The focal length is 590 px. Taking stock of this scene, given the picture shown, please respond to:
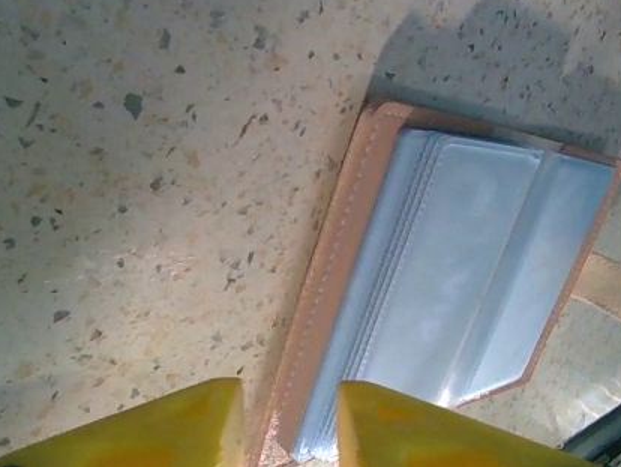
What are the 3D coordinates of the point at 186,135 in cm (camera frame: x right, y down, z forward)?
(-2.3, -1.8, 10.5)

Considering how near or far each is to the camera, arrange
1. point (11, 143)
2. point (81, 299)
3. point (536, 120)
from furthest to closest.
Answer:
point (536, 120), point (81, 299), point (11, 143)

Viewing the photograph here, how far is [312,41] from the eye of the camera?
0.376ft

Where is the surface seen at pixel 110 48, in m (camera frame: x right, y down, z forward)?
(-0.031, -0.029, 0.088)

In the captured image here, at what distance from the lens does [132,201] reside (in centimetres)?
10.3

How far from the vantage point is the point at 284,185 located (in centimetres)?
12.7

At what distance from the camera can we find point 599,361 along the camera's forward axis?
0.384m

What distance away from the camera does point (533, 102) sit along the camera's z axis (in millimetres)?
185

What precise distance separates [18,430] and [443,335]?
0.396 feet

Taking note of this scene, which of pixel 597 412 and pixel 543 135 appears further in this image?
pixel 597 412

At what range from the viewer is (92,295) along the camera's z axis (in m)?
0.106

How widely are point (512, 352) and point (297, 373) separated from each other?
114mm

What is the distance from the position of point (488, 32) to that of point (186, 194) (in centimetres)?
9.4

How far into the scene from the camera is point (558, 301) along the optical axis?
0.246m

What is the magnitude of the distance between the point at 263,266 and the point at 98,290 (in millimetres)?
40

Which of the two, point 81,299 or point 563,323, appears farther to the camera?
point 563,323

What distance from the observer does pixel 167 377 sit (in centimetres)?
12.9

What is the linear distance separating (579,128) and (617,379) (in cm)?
29.6

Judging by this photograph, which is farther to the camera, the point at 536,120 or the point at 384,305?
the point at 536,120

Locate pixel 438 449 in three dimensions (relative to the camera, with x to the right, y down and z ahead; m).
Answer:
(0.015, 0.026, 0.072)

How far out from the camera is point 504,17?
0.509 feet

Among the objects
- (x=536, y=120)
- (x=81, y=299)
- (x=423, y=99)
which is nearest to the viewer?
(x=81, y=299)

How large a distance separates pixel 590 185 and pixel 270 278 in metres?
0.139
